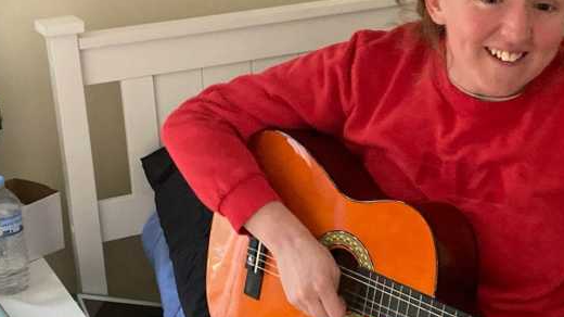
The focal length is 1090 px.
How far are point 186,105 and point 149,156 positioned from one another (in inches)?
14.7

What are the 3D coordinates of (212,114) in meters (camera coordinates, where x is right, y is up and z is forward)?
(-0.11, 0.07, 1.68)

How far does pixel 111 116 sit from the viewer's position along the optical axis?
217 cm

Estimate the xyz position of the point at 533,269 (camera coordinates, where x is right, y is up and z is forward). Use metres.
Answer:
(0.33, -0.15, 1.41)

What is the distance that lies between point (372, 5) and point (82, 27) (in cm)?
61

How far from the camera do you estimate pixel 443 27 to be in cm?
157

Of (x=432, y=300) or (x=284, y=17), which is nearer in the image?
(x=432, y=300)

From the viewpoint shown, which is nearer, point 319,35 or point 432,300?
point 432,300

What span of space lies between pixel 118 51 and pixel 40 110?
21 cm

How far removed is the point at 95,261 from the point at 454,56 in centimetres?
91

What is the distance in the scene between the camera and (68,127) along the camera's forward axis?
2.01m

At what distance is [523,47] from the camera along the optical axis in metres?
1.38

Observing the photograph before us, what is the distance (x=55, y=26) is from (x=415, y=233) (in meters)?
0.87

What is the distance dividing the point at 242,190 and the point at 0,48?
73 centimetres

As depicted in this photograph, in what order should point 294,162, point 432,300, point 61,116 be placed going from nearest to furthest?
point 432,300 → point 294,162 → point 61,116

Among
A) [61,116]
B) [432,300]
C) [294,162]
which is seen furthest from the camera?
[61,116]

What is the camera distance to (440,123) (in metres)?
1.50

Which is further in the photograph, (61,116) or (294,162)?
(61,116)

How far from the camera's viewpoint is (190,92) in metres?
2.11

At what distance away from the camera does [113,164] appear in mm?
2200

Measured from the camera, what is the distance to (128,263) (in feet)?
7.44

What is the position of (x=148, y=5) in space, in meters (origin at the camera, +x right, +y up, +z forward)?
(-0.26, 0.30, 2.15)

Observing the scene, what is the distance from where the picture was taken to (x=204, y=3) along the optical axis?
2199mm
